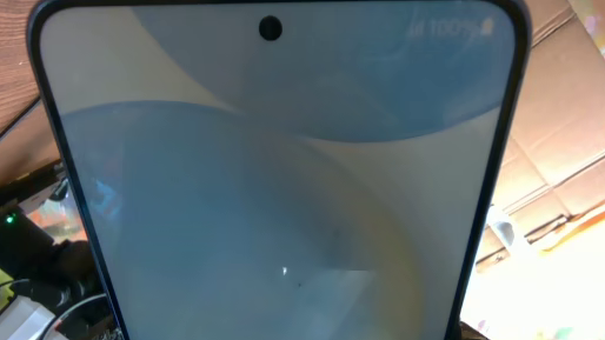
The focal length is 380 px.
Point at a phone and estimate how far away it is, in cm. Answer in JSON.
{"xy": [280, 121], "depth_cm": 6.5}
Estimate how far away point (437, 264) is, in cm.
7.7
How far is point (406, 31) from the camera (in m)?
0.058
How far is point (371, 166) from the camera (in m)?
0.068
